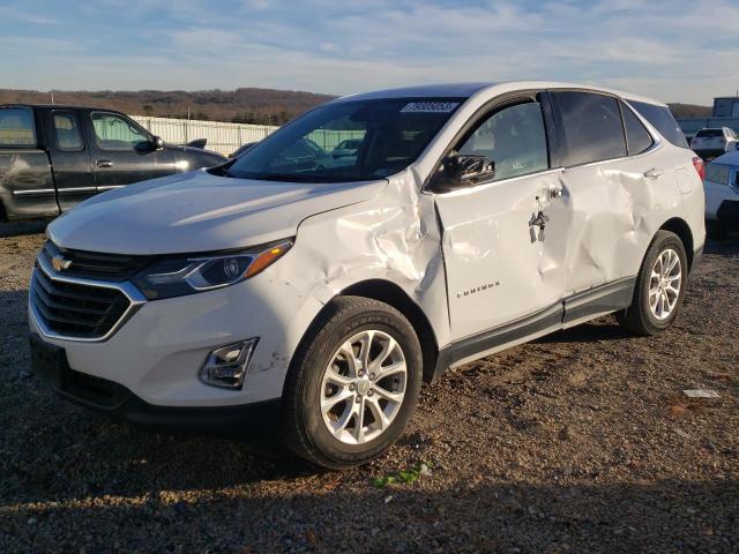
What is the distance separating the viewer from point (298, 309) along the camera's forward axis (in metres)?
3.11

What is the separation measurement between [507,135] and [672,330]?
2.58 m

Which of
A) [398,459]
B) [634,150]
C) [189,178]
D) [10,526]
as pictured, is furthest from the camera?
[634,150]

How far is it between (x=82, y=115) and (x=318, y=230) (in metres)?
7.85

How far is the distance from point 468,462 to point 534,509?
19.8 inches

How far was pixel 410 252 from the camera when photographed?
3.60 meters

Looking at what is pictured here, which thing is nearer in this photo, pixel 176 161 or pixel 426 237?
pixel 426 237

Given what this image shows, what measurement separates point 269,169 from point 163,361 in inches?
71.1

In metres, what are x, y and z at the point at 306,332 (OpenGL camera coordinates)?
(-0.27, -0.24, -3.15)

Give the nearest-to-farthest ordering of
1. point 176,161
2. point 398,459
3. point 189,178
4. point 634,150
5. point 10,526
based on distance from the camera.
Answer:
point 10,526, point 398,459, point 189,178, point 634,150, point 176,161

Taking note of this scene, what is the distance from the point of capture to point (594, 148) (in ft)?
16.2

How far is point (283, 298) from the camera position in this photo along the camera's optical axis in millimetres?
3078

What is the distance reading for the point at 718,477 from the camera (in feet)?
11.3

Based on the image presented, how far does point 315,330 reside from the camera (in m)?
3.17

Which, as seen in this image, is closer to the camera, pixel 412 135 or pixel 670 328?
pixel 412 135

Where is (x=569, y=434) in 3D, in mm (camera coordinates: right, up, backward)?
(1055, -830, -3896)

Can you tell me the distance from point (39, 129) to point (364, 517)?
824 centimetres

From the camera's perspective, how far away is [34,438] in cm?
377

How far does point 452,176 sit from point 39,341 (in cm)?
215

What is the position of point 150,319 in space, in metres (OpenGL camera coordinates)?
(-0.88, -0.17, -2.98)

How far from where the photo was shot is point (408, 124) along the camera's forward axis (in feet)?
13.9

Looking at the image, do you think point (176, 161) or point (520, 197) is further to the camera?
point (176, 161)

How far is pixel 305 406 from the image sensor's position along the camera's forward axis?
316cm
